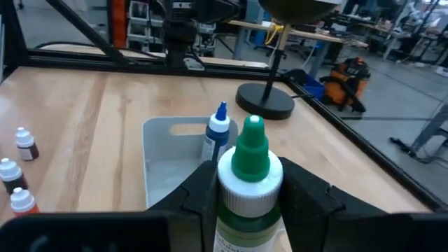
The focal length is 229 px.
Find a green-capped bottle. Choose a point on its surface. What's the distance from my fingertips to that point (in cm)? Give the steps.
Where the fingertips would meet: pixel (247, 166), depth ≈ 10.9 cm
Green-capped bottle: pixel (249, 162), depth ≈ 8.4 cm
Ahead = object depth − fingertip depth = 8.4 − 10.9 = -2.5 cm
Right of the fingertips ≈ -0.1 cm
Down from the fingertips ≈ -0.5 cm
Total distance = √(ahead² + right² + down²) = √((-2.5)² + (-0.1)² + (-0.5)²) = 2.6 cm
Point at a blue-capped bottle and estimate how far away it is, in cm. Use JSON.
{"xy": [217, 133], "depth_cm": 31.2}
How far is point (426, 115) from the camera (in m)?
3.259
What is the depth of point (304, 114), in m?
0.601
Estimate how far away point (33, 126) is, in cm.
36.9
